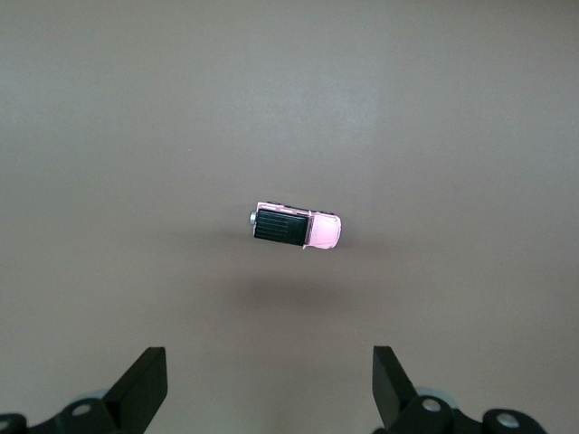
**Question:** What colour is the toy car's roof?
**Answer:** The toy car's roof is black.

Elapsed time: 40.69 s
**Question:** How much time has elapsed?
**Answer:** 40.69 s

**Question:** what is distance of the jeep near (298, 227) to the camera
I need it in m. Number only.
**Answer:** 0.464

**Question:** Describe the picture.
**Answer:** A small pink and black toy car sits on a plain greyish surface, with two black gripper fingers at the bottom edge.

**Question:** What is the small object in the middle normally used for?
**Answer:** Playing with, as a toy

